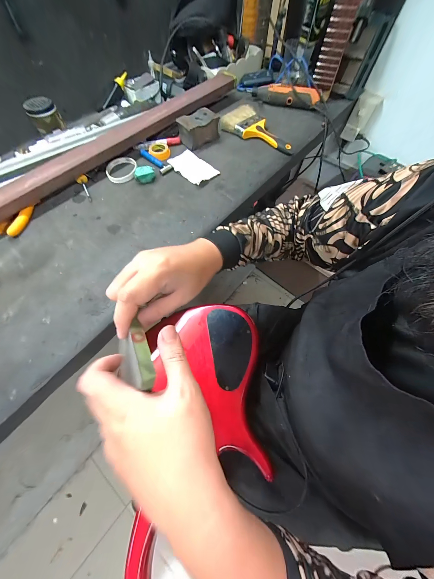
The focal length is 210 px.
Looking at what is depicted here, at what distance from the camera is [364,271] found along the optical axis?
0.851ft

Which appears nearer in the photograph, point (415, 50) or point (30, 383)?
point (30, 383)

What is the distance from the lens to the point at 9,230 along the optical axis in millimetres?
435

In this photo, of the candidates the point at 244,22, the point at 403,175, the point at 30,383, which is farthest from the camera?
the point at 244,22

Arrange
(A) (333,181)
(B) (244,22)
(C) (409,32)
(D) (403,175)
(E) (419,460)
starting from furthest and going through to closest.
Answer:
(A) (333,181)
(B) (244,22)
(C) (409,32)
(D) (403,175)
(E) (419,460)

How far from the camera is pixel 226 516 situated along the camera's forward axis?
155mm

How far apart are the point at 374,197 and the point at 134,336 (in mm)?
333

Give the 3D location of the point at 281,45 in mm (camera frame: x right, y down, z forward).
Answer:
(220, -829, 699)

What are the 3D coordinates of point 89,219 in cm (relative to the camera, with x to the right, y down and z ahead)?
(-29.4, -16.0, 47.3)

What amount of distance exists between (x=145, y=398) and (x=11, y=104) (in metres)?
0.782

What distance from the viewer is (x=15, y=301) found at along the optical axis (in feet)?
1.254

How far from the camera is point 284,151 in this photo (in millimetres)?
581

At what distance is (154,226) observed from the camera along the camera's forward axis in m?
0.472

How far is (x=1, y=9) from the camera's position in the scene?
448mm

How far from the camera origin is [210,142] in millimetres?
600

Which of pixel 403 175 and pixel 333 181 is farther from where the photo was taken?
pixel 333 181

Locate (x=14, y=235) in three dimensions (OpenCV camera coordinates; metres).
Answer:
(-0.435, -0.116, 0.443)

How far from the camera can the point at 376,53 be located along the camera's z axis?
2.082ft

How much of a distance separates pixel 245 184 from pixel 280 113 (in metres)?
0.355

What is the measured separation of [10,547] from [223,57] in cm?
195.6

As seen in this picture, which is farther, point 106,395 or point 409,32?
point 409,32

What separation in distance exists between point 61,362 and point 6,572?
1123 millimetres

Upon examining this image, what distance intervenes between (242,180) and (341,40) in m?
0.621
